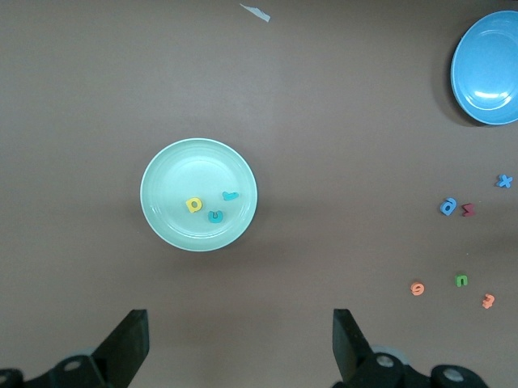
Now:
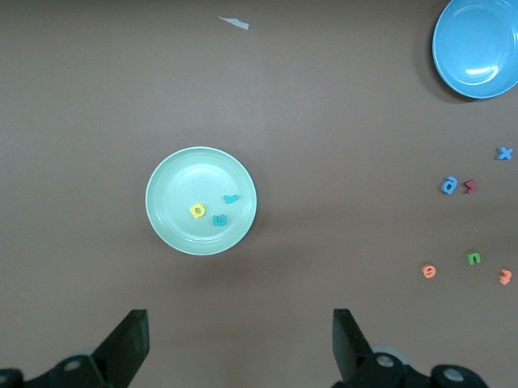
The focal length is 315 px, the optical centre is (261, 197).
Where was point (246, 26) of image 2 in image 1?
[267, 18]
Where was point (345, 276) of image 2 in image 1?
[335, 286]
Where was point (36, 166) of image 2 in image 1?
[24, 138]
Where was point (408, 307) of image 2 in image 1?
[392, 322]
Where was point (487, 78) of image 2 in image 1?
[498, 105]
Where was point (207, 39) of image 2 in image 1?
[225, 26]
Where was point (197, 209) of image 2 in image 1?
[193, 203]
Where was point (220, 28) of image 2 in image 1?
[240, 16]
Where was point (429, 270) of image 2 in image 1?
[417, 288]
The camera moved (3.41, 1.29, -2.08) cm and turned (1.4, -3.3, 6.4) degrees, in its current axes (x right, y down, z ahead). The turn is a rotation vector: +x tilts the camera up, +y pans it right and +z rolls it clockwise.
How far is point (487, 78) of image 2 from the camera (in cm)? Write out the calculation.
Same point in image 1: (498, 105)
Lens distortion: small
With the camera's turn undone = (498, 105) rotated by (-1.4, 3.3, -6.4) degrees = (514, 82)
Disparity in x = 514 - 487 = 27 px
Pixels from centre = 514 - 261 = 253 px
Depth = (focal length · move right - pixels from centre · move ahead) / disparity = (315 · 3.41 - 253 · (-2.08)) / 27 = (1074.15 - (-526.24)) / 27 = 1600.39 / 27 = 59.3 cm
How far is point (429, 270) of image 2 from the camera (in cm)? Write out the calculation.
Same point in image 1: (417, 288)
Lens distortion: small
With the camera's turn undone = (417, 288) rotated by (-1.4, 3.3, -6.4) degrees = (452, 280)
Disparity in x = 452 - 429 = 23 px
Pixels from centre = 452 - 261 = 191 px
Depth = (focal length · move right - pixels from centre · move ahead) / disparity = (315 · 3.41 - 191 · (-2.08)) / 23 = (1074.15 - (-397.28)) / 23 = 1471.43 / 23 = 64.0 cm
